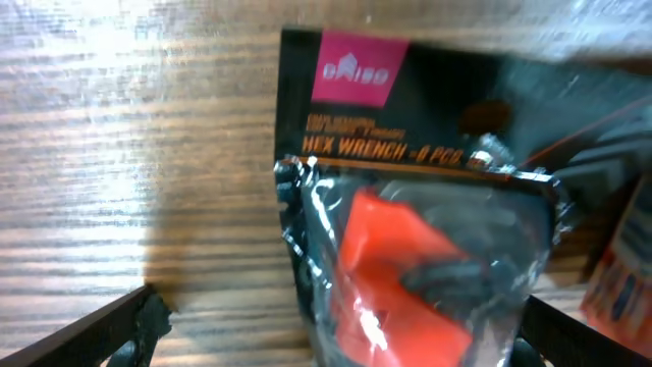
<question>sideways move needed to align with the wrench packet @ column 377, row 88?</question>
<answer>1.2 centimeters to the right</answer>
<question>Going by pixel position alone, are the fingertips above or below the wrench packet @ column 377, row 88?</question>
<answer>below</answer>
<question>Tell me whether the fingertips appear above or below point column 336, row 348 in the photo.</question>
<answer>above</answer>
